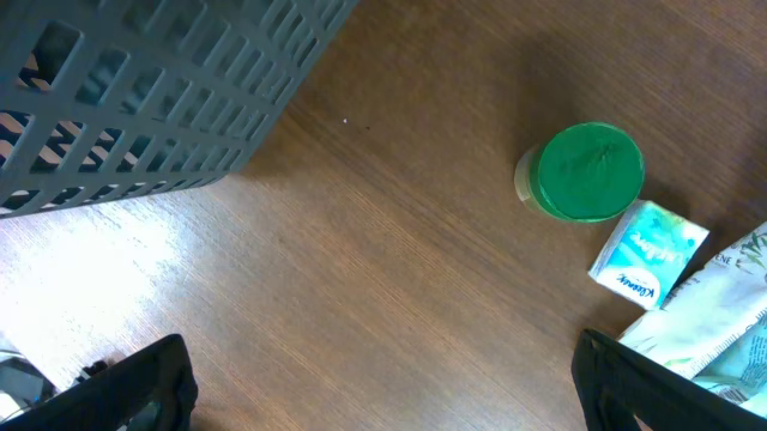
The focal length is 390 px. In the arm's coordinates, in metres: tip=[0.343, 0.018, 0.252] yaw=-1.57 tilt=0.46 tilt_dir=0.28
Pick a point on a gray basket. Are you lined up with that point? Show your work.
Gray basket: pixel (150, 83)
Where the gripper would land: (423, 248)
Offset right in the picture: about -0.125 m
Offset up in the picture: about 0.095 m
Picture right, in the arm's axes = (cos(yaw), sin(yaw)) = (cos(-1.57), sin(-1.57)) = (0.001, -1.000)
Picture up, in the arm's axes = (-sin(yaw), cos(yaw)) = (1.000, 0.001)
Move = offset right * picture right + offset up * picture up = -0.125 * (0.001, -1.000) + 0.095 * (1.000, 0.001) = (0.095, 0.125) m
Goal = tip + move = (0.343, 0.018) + (0.095, 0.125) = (0.438, 0.143) m
Length of the move = sqrt(0.095^2 + 0.125^2) = 0.157 m
Lined up (within 0.02 m)? 0.157 >= 0.02, so no
